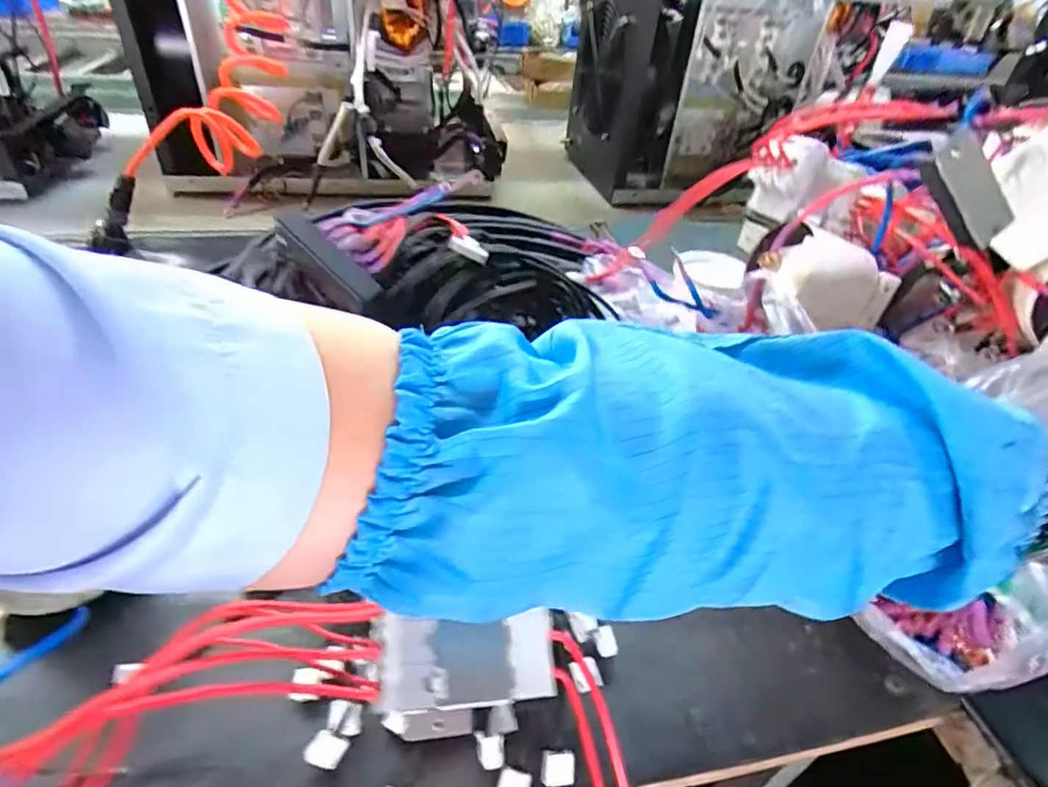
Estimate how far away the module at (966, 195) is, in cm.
37.7
